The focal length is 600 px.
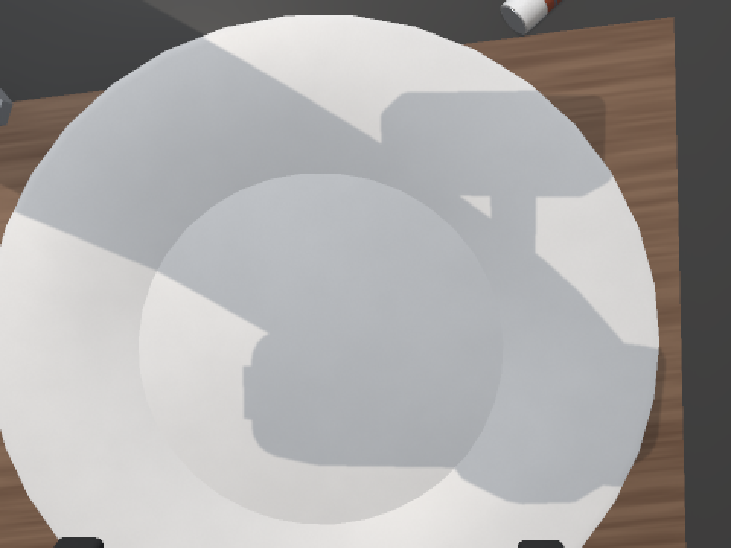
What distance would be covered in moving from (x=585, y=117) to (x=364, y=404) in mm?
147

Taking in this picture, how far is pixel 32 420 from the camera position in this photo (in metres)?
0.236

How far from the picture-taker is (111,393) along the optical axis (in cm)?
24.5

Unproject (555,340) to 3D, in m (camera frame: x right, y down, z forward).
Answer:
(0.077, 0.027, 0.251)

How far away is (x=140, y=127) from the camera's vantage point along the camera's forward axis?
0.221 m

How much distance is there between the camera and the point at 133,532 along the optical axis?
0.818 ft

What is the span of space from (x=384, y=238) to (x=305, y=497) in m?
0.119

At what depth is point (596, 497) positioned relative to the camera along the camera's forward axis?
10.02 inches

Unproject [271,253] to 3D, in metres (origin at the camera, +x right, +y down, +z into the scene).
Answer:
(-0.039, -0.008, 0.243)

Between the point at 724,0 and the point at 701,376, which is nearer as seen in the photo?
the point at 724,0

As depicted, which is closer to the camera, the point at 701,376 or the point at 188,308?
the point at 188,308

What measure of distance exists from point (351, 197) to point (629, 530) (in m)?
0.194

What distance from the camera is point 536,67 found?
0.242 m

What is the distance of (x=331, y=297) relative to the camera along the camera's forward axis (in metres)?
0.248

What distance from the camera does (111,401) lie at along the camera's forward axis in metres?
0.245

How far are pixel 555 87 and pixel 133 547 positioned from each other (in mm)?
258

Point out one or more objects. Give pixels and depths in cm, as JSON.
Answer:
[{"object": "plate", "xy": [322, 303], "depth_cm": 24.8}]
